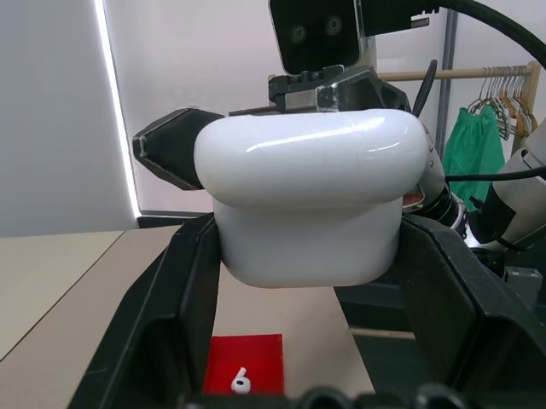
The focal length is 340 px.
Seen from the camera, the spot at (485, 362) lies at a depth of 6.2 centimeters.
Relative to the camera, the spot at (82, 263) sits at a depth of 59.5 centimeters.
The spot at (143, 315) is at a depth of 6.2 centimeters.
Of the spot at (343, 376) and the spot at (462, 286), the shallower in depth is the spot at (462, 286).
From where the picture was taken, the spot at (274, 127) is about 7.4 centimeters away.
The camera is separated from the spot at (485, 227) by 32.1 centimeters.
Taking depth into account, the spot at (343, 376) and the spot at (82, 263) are 50.1 centimeters apart.
